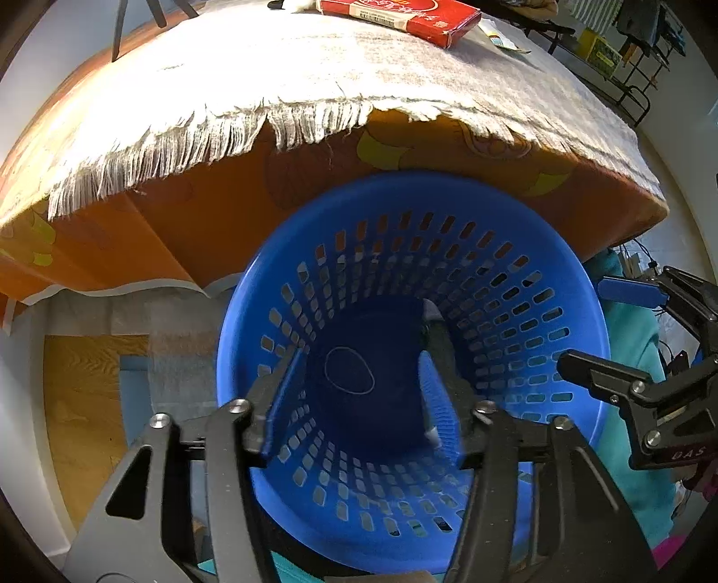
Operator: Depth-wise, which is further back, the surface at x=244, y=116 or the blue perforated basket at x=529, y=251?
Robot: blue perforated basket at x=529, y=251
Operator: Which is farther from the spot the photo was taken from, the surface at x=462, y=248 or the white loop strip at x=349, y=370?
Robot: white loop strip at x=349, y=370
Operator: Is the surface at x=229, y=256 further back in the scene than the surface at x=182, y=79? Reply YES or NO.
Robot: YES
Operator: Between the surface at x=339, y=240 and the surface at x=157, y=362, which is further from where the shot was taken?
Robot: surface at x=157, y=362
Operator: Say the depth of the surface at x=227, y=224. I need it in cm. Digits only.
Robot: 16.4
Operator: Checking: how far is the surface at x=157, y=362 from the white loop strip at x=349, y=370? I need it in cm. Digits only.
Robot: 29.6
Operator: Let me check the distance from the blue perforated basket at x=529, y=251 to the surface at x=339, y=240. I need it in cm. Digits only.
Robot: 14.2
